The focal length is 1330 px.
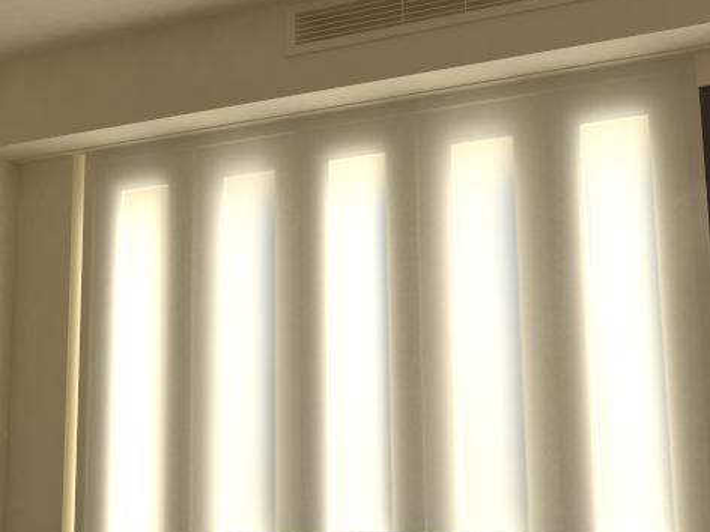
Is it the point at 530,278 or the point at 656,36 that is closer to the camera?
the point at 656,36

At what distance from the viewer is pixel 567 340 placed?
4854mm

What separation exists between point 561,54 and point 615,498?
62.1 inches

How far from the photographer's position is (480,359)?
198 inches

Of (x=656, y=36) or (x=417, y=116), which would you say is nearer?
(x=656, y=36)

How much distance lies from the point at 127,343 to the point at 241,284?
647 millimetres

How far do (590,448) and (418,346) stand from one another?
0.79m

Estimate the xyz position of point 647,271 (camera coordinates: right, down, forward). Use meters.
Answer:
(1.04, 0.02, 4.72)

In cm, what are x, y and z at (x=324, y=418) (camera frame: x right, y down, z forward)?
(-12, 60, 535)

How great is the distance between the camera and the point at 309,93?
17.2 ft

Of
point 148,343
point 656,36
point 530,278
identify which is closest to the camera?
point 656,36

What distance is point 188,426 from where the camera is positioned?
569 centimetres

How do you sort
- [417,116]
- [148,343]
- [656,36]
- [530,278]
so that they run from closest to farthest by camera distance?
[656,36], [530,278], [417,116], [148,343]

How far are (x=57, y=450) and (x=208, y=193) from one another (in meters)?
1.36

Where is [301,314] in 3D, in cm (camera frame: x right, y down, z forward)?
(-22, 20, 546)

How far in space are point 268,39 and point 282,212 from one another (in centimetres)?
73

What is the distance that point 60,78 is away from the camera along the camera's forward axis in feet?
19.4

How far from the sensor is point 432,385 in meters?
5.12

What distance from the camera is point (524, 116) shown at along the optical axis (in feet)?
16.5

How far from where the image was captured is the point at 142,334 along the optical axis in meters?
5.88

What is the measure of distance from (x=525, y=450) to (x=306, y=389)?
0.98 m

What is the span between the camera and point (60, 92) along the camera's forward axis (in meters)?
5.91

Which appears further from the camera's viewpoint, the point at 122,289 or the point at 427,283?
the point at 122,289
